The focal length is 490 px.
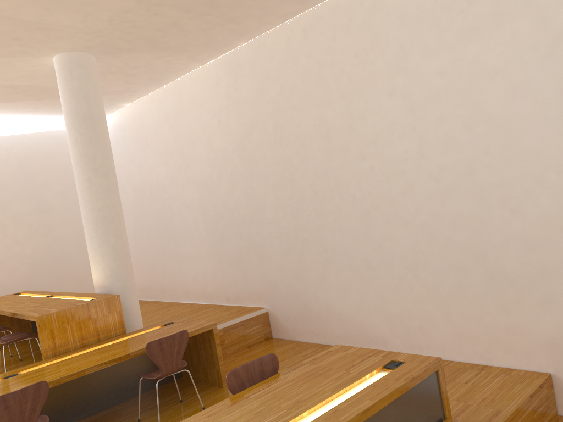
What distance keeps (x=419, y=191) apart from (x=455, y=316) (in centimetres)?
110

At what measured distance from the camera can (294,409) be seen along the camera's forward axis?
7.57ft

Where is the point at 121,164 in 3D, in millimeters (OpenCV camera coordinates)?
(-2716, -787, 8263)

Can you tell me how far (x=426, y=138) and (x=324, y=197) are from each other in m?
1.29

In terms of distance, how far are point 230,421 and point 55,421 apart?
105 inches

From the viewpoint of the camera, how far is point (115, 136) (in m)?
8.27

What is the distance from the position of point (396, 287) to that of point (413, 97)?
67.5 inches

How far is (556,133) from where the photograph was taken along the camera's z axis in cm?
337

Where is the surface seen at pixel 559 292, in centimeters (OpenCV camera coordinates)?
(199, 58, 349)

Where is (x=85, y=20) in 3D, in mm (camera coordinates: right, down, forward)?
(-1801, -1751, 4481)

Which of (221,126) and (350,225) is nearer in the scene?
(350,225)

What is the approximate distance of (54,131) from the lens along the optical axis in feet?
26.4

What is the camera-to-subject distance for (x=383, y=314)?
4660 mm

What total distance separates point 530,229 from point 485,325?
0.88 m

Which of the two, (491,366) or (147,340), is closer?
(491,366)

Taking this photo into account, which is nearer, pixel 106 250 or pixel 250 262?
pixel 106 250

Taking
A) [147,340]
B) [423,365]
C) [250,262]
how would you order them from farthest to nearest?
1. [250,262]
2. [147,340]
3. [423,365]

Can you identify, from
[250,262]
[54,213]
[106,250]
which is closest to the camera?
[106,250]

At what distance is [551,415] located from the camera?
11.5 feet

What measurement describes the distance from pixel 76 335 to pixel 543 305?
390 cm

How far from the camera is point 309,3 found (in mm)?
4673

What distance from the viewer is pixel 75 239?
807 cm

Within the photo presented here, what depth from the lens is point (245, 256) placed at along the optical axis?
6105 mm
